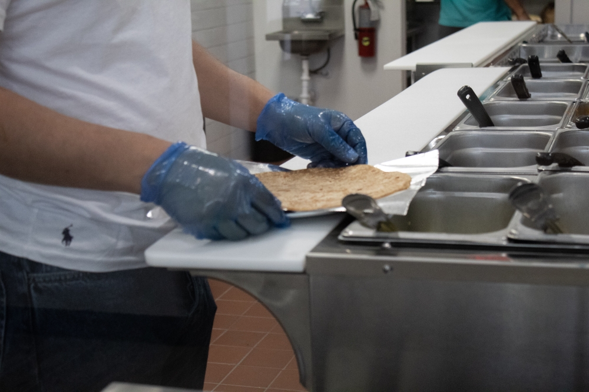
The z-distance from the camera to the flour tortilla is 114.5 centimeters.
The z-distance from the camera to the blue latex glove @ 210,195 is 97.9 centimeters.
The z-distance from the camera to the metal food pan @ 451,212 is 114.7 centimeters.
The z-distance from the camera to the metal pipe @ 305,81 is 412.7 centimeters.
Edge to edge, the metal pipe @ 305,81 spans 4.0 centimeters.
